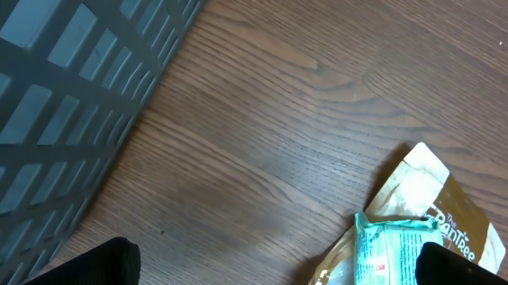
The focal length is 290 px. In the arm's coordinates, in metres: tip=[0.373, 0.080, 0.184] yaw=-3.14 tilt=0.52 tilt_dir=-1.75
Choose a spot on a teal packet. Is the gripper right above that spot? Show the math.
Teal packet: pixel (389, 241)
Going straight down, the gripper lands at: (255, 196)
Error right in the image ≈ 0.114 m
Error up in the image ≈ -0.034 m
Image right, in the arm's axes = (cos(yaw), sin(yaw)) = (cos(-3.14), sin(-3.14)) = (-1.000, -0.002)
Image up, in the arm's axes = (-sin(yaw), cos(yaw)) = (0.002, -1.000)
Move = error right × image right + error up × image up = 0.114 × (-1.000, -0.002) + (-0.034) × (0.002, -1.000) = (-0.114, 0.034) m
Target = tip + move = (0.373, 0.080) + (-0.114, 0.034) = (0.259, 0.114) m
Length of the move = √((-0.114)² + 0.034²) = 0.119 m
Lined up (within 0.02 m)? 0.119 ≥ 0.02, so no
